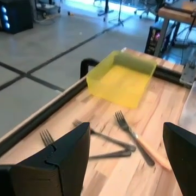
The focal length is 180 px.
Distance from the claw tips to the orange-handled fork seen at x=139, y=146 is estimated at 0.354m.
